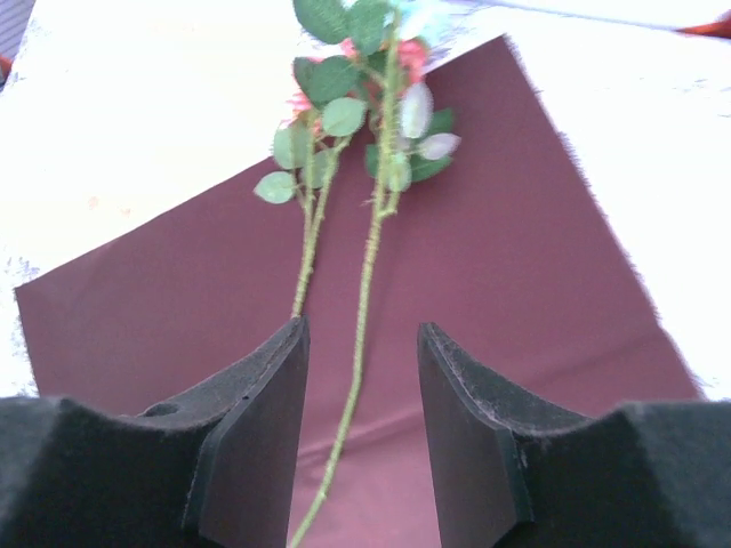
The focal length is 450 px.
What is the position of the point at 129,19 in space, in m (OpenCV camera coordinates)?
(-0.264, -0.280, 0.493)

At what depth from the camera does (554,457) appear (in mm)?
47

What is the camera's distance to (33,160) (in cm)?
50.5

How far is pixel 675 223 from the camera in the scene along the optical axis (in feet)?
1.10

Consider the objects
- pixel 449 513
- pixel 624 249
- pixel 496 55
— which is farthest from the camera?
pixel 496 55

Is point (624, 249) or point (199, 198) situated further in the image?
point (199, 198)

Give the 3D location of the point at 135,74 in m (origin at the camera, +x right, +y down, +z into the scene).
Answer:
(-0.252, -0.214, 0.482)

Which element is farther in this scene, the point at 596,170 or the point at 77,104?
the point at 77,104

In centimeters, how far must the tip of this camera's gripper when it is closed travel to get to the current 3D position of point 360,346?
23.7

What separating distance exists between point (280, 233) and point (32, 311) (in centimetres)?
29.9

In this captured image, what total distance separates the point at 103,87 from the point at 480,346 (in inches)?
19.00

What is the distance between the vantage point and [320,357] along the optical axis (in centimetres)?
39.3

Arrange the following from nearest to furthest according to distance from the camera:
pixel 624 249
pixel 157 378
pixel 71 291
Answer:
pixel 624 249 < pixel 157 378 < pixel 71 291

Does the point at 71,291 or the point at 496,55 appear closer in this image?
the point at 496,55

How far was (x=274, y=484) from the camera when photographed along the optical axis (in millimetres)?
95

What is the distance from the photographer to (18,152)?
1.679 feet

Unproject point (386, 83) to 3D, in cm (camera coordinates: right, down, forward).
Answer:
(1.4, -14.2, 33.7)

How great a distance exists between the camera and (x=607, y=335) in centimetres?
33.8

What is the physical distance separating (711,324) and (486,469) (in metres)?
0.35

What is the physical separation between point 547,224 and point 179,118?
0.37m

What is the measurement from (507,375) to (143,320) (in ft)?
1.14

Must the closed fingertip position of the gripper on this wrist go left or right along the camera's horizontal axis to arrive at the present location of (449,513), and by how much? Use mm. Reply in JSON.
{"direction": "right", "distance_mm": 19}

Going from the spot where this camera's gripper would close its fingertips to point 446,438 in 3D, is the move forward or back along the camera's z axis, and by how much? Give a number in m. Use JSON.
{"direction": "back", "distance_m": 0.054}

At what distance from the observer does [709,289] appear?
12.78 inches

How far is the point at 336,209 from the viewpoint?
0.41m

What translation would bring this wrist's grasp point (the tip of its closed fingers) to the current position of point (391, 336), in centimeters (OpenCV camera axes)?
(2.1, 3.5, 23.0)

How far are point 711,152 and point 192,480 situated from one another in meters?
0.41
